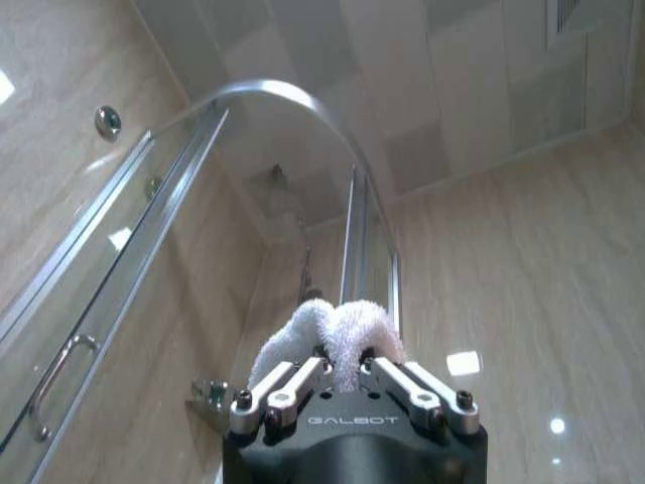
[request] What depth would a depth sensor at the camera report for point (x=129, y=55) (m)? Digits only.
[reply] 1.36
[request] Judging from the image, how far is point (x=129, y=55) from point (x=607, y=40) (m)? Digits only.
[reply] 1.92
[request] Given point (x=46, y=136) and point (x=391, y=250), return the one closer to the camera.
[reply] point (x=46, y=136)
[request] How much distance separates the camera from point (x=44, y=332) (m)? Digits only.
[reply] 0.93
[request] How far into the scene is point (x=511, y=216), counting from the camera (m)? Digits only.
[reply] 1.42
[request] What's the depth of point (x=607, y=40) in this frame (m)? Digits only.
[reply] 1.29
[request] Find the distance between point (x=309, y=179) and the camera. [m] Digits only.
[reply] 1.73
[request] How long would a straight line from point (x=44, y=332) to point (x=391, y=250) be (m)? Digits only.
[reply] 1.28
